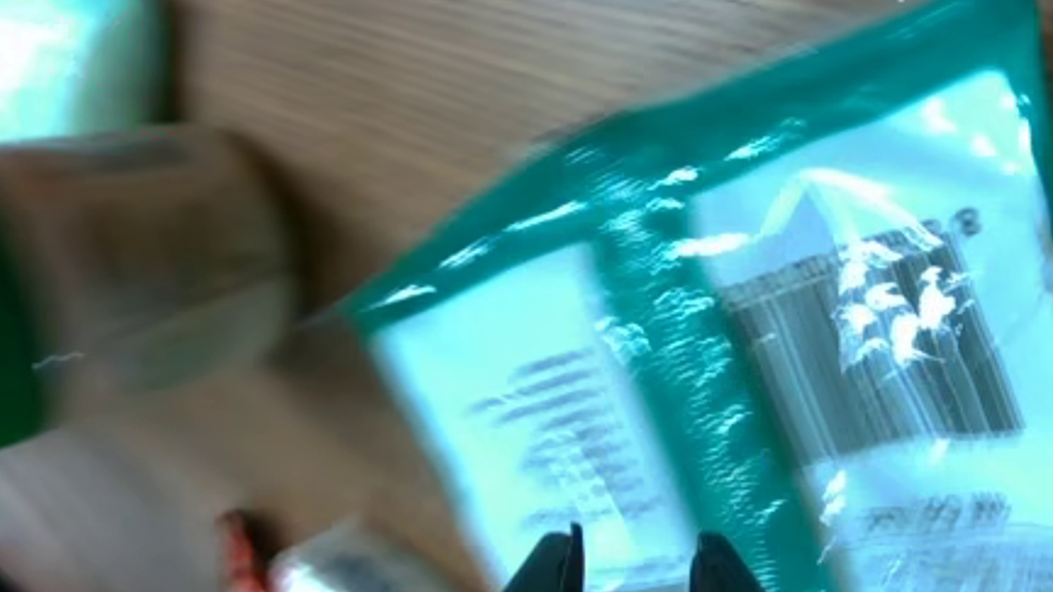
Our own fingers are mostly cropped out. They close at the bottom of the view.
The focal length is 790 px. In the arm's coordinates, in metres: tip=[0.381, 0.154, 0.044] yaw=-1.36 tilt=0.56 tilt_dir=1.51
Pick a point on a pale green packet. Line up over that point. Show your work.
Pale green packet: pixel (749, 332)
Going straight down, the gripper lands at: (743, 459)
Gap right in the image ≈ 0.000 m
Gap up in the image ≈ 0.020 m
Image right, in the arm's axes = (cos(yaw), sin(yaw)) = (cos(-1.36), sin(-1.36)) = (0.209, -0.978)
Image up, in the arm's axes = (-sin(yaw), cos(yaw)) = (0.978, 0.209)
Move = gap right * image right + gap up * image up = 0.000 * (0.209, -0.978) + 0.020 * (0.978, 0.209) = (0.020, 0.004) m
Goal = tip + move = (0.381, 0.154) + (0.020, 0.004) = (0.401, 0.158) m
Distance to move = sqrt(0.020^2 + 0.004^2) = 0.02040 m
Lined up before the move (within 0.02 m)? 0.02040 >= 0.02, so no
